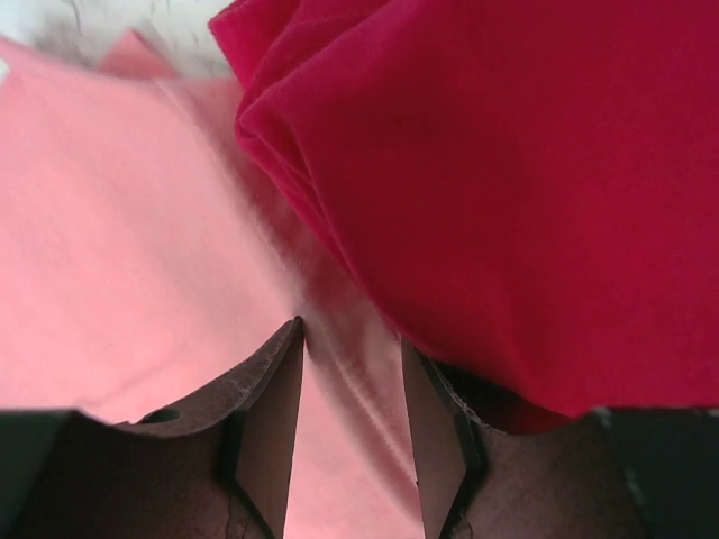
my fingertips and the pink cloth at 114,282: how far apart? approximately 106 mm
